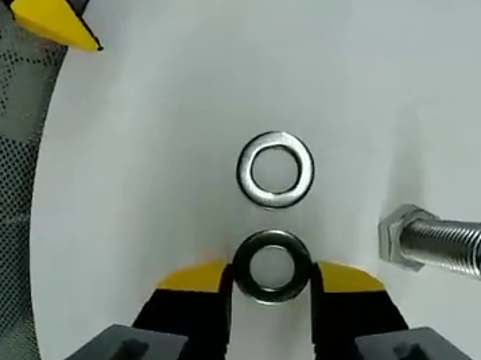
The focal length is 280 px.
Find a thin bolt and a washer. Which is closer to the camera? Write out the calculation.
Thin bolt: at (477, 250), depth ≈ 6.3 cm
Washer: at (291, 144), depth ≈ 13.5 cm
Compare the depths: 6.3 < 13.5
Answer: thin bolt
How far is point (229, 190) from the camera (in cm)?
13.1
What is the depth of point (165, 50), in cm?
14.7
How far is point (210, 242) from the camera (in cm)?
12.6
